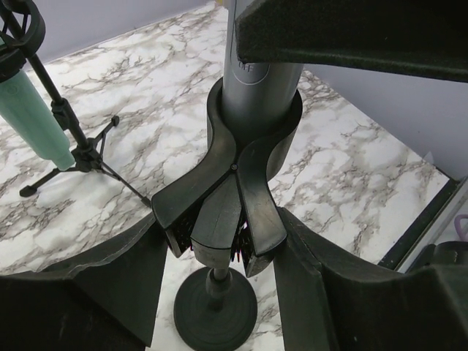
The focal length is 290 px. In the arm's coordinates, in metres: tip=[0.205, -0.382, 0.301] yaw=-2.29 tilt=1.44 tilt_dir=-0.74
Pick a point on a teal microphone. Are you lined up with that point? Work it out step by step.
Teal microphone: pixel (25, 111)
Going straight down, the gripper lands at: (223, 215)
Offset right in the picture: about -0.158 m
Offset up in the picture: about 0.105 m
Picture right, in the arm's axes = (cos(yaw), sin(yaw)) = (cos(-2.29), sin(-2.29)) = (-0.659, -0.752)
Picture up, in the arm's axes = (-sin(yaw), cos(yaw)) = (0.752, -0.659)
Move = offset right * picture right + offset up * picture up = -0.158 * (-0.659, -0.752) + 0.105 * (0.752, -0.659) = (0.183, 0.050) m
Goal = tip + move = (0.205, -0.382) + (0.183, 0.050) = (0.388, -0.332) m
Length of the move = sqrt(0.183^2 + 0.050^2) = 0.190 m
Lined up (within 0.02 m)? 0.190 >= 0.02, so no
